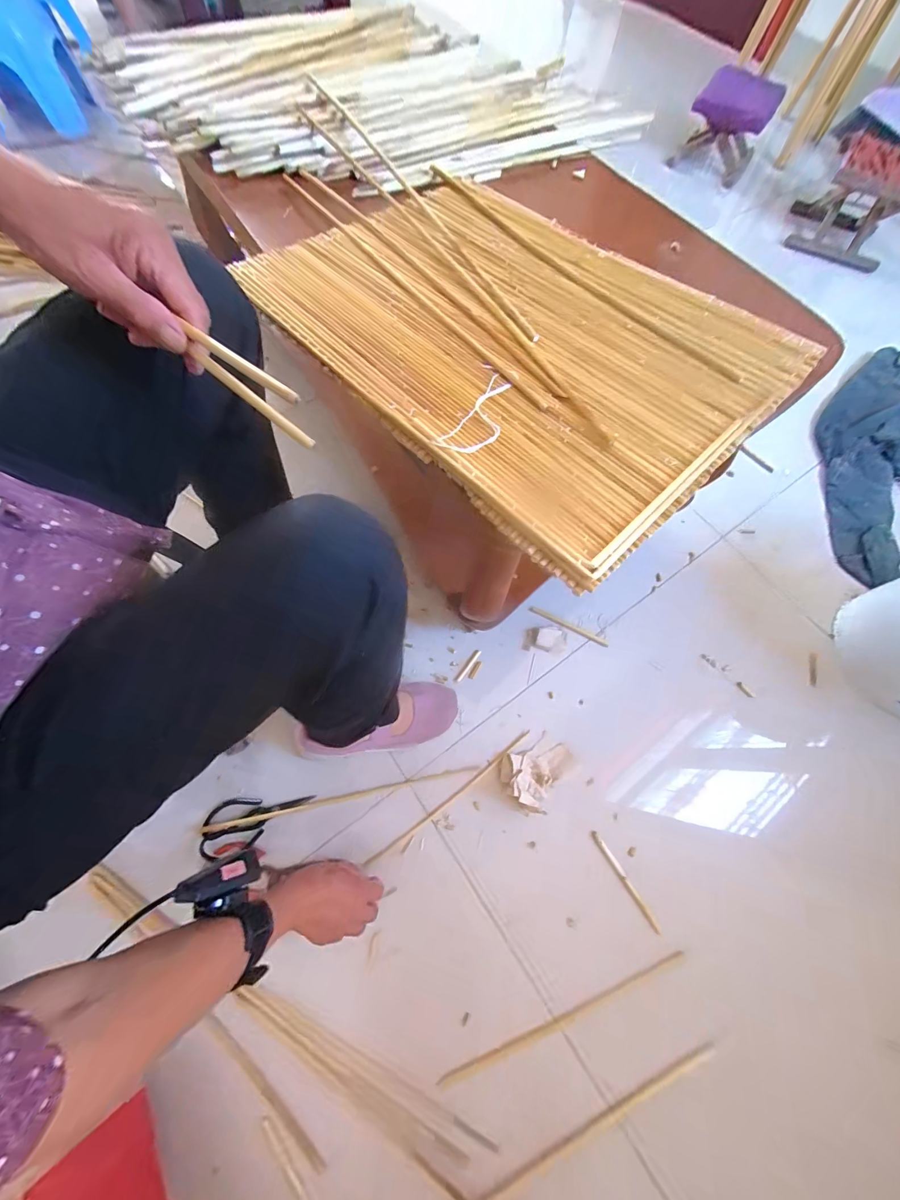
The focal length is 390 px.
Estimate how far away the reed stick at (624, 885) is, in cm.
58.5
